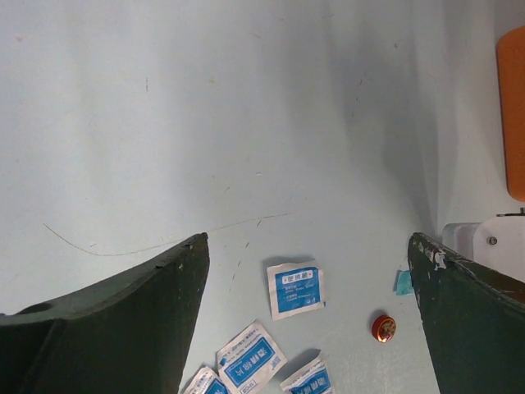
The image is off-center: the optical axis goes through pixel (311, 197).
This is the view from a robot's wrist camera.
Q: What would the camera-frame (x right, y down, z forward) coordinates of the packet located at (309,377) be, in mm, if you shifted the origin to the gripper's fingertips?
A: (0, 141, 163)
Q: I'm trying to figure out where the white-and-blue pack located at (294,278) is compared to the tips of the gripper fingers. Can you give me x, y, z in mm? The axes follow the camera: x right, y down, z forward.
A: (-12, 49, 147)
